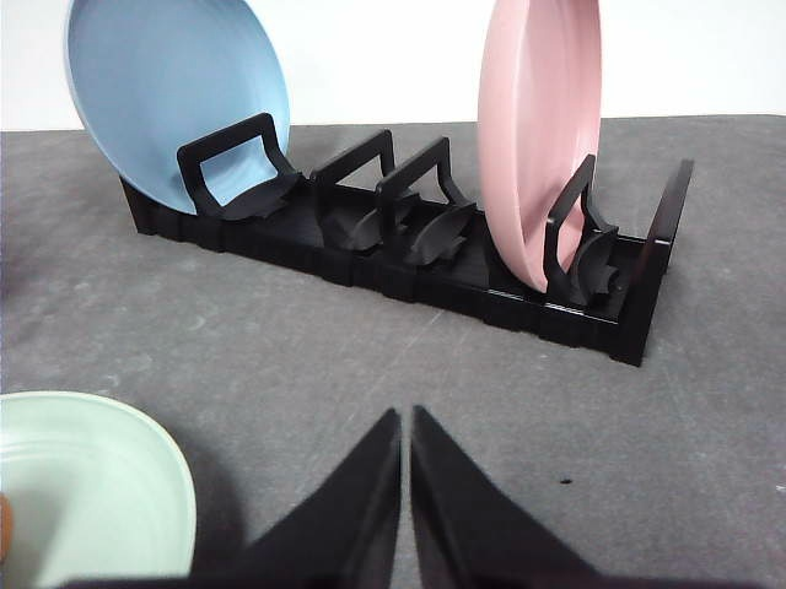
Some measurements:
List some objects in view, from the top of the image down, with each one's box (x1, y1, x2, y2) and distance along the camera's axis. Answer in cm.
1. light blue plate: [65, 0, 290, 214]; 42.8 cm
2. pink plate: [478, 0, 602, 292]; 35.5 cm
3. black dish rack: [122, 113, 694, 366]; 43.1 cm
4. light green plate: [0, 393, 195, 589]; 24.8 cm
5. orange object: [0, 493, 14, 563]; 21.7 cm

